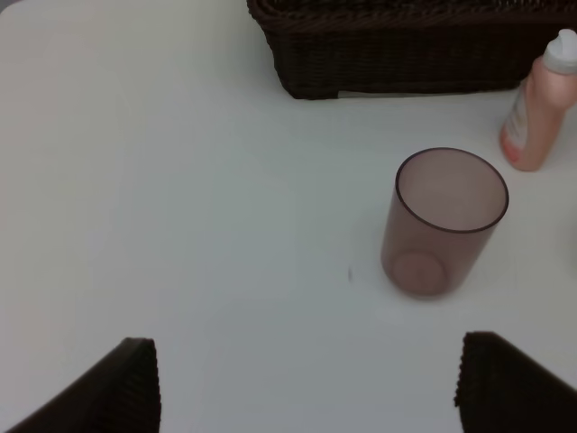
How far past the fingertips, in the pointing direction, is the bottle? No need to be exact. 32 centimetres from the fingertips.
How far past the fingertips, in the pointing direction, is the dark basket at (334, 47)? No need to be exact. 39 centimetres from the fingertips.
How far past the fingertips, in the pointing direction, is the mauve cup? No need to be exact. 25 centimetres from the fingertips.
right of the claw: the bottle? yes
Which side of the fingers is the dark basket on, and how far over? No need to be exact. My estimate is 3 centimetres to the right.
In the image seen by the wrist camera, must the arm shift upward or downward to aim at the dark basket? Up, in the image.
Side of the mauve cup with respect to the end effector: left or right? From what I can see, right.
